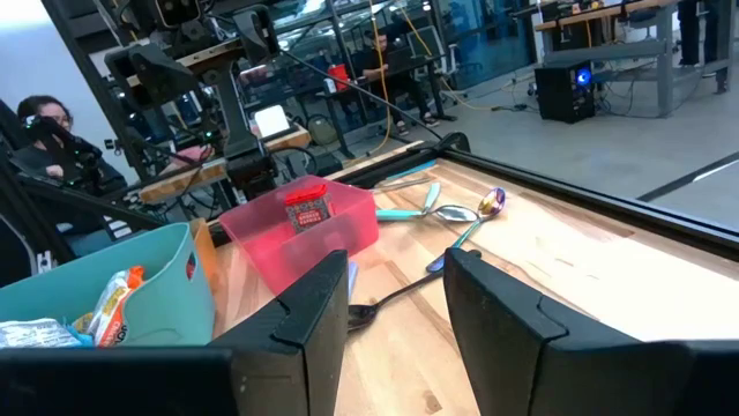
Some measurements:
the spot at x=181, y=310 distance from lens (metres)	0.37
closest to lens, the spot at x=609, y=78 or the spot at x=288, y=82	spot at x=609, y=78
nearer of the spot at x=51, y=39 and the spot at x=637, y=155	spot at x=51, y=39
the spot at x=277, y=221 distance to camera (metres)	0.71
the spot at x=437, y=90 observed depth (metres)	4.93
